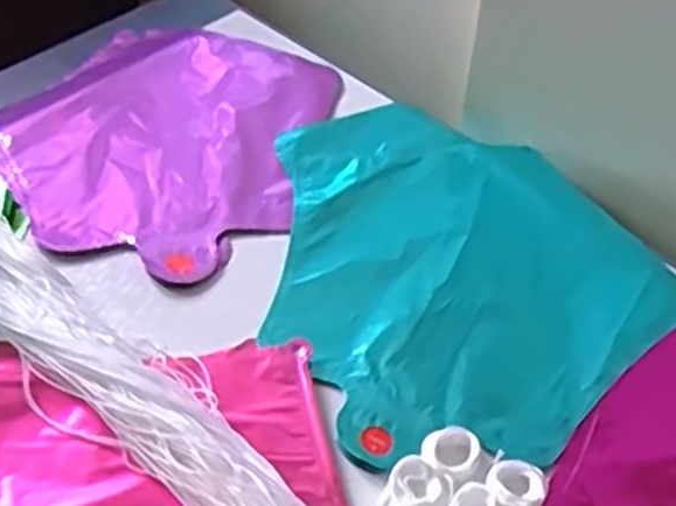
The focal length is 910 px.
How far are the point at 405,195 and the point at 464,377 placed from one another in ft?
0.461

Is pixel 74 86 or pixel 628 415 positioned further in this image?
pixel 74 86

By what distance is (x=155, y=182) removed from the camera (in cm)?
56.7

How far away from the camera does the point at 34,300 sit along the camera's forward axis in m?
0.480

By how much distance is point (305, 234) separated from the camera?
54.1cm

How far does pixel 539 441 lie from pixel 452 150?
0.220 m

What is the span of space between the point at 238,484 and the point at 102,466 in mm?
73

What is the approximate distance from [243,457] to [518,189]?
262mm

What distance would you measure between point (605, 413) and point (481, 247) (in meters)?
0.124

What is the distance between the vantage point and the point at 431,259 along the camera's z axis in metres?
0.530

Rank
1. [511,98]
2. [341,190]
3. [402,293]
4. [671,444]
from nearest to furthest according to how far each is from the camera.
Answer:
[671,444] < [402,293] < [341,190] < [511,98]

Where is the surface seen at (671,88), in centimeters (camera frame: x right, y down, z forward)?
(24.3, -12.0, 66.6)

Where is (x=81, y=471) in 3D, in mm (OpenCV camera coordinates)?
(-121, 103, 426)

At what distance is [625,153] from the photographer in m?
0.678

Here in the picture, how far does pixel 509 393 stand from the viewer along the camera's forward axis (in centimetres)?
46.6

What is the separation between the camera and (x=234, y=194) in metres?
0.560

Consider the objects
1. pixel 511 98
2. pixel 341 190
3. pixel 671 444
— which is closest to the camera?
pixel 671 444

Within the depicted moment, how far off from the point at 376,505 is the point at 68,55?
17.64 inches

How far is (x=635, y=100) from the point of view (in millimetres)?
666

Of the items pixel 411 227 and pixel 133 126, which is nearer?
pixel 411 227

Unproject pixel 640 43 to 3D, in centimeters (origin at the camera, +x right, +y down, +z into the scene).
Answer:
(21.6, -15.0, 65.3)

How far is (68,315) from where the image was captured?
1.530 feet

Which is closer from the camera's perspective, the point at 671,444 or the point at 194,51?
the point at 671,444
